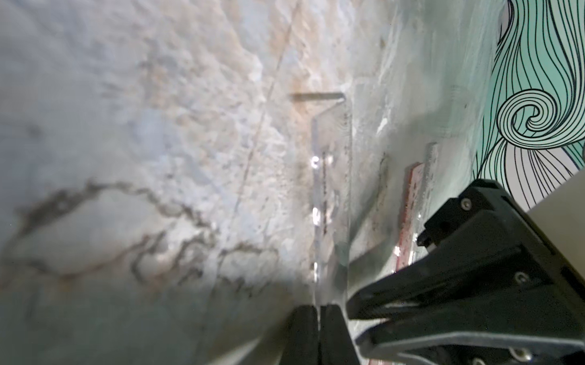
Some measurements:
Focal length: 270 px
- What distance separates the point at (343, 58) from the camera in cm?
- Along the camera's viewing axis, the point at (343, 58) is 8.7 cm out.
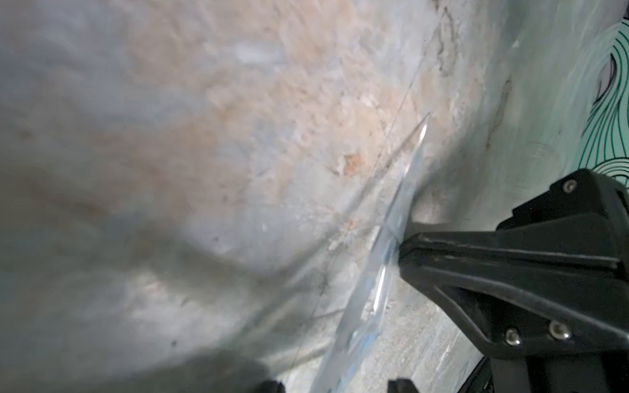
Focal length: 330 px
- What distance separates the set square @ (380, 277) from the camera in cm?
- Along the camera's viewing axis, the set square @ (380, 277) is 12.8 cm out.
